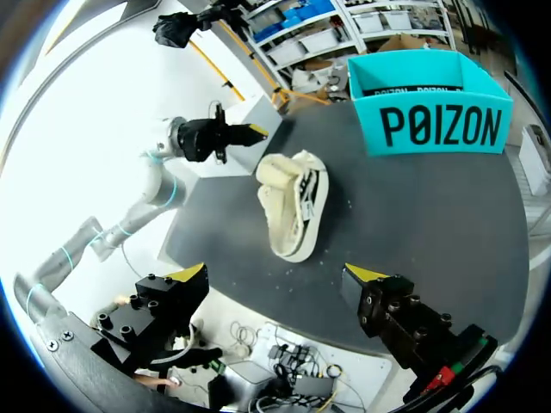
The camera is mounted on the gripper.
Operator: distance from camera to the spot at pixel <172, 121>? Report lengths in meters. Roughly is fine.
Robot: I'd say 0.32 meters.
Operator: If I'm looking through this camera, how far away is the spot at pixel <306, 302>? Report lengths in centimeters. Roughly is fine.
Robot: 30 centimeters, roughly.
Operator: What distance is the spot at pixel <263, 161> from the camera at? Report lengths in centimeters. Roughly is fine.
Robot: It's roughly 35 centimeters from the lens.
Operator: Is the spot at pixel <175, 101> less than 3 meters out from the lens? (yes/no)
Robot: Yes
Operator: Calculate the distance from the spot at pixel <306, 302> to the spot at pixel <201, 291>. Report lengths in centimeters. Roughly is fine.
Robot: Around 26 centimeters, point to point.
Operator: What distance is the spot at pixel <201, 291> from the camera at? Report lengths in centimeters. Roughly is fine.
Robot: Estimated at 9 centimeters.
